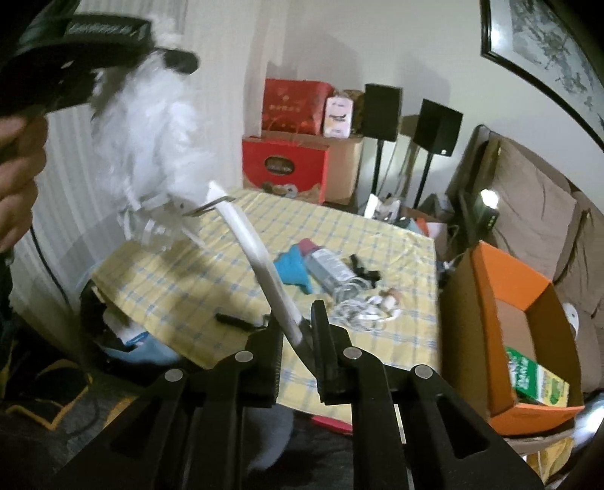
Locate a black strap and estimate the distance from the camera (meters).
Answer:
[234,320], 0.270 meters

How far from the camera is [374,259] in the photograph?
0.387 m

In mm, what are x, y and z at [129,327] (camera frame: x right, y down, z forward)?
(-394, 185, 420)

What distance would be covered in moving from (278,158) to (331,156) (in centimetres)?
19.0

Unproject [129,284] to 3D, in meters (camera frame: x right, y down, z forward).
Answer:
(-0.268, 0.057, 0.297)

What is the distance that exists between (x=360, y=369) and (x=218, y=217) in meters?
0.444

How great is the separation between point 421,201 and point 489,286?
39.60 inches

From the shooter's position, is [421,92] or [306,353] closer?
[306,353]

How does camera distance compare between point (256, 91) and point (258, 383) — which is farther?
point (256, 91)

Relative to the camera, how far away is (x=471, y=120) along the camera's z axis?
748mm

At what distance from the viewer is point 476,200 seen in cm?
62.1

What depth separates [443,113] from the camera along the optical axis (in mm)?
652

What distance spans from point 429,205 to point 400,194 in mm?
179

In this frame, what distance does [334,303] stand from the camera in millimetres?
298

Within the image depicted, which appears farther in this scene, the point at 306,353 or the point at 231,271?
the point at 231,271

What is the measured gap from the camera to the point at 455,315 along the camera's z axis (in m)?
0.298

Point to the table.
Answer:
[378, 234]

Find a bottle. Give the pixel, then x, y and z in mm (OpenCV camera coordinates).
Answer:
[332,271], at (49, 31, 313)

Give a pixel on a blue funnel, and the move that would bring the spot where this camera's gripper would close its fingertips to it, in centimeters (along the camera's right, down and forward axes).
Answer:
(295, 268), offset (-0.3, -1.2, 17.1)

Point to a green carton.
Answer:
(536, 381)

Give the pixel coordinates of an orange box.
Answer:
(510, 287)

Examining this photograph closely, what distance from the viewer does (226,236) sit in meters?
0.410

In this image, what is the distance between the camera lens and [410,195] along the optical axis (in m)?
1.108
